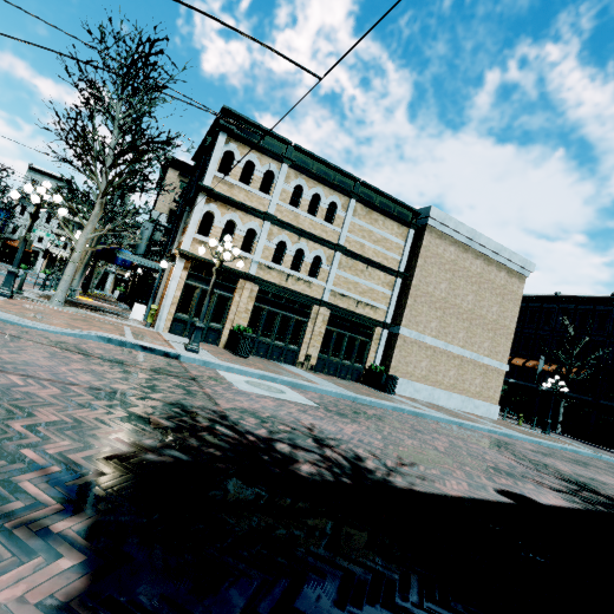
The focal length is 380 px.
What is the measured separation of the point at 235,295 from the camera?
16376 millimetres

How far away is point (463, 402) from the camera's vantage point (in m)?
23.1

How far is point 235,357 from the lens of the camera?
1390 centimetres

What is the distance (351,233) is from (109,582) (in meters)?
18.1

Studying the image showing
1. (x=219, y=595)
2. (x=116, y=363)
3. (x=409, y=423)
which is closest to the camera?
(x=219, y=595)

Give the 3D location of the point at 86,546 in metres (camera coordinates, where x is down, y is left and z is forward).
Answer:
(1.25, 1.16, 1.99)

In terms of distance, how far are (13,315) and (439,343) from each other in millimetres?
19775

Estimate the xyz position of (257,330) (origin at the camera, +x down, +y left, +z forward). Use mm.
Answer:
(1013, 2239, 17131)

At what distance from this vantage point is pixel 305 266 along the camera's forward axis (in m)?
17.9

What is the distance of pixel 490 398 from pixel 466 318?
5.57 metres

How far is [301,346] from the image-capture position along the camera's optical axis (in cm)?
1803

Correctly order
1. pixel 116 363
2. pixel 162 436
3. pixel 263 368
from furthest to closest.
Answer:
pixel 263 368, pixel 116 363, pixel 162 436

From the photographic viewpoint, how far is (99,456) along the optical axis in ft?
10.00

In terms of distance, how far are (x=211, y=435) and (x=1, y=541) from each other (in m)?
2.68

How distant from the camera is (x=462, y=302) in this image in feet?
74.9

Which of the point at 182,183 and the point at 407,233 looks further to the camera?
the point at 182,183

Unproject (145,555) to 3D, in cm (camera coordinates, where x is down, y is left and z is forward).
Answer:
(135, 88, 207)

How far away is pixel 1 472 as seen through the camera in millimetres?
2400

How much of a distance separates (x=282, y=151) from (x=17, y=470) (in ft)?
54.8

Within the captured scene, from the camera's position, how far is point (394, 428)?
30.4 ft

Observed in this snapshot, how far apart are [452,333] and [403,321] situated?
12.6ft

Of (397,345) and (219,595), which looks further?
(397,345)

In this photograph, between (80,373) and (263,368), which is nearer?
(80,373)
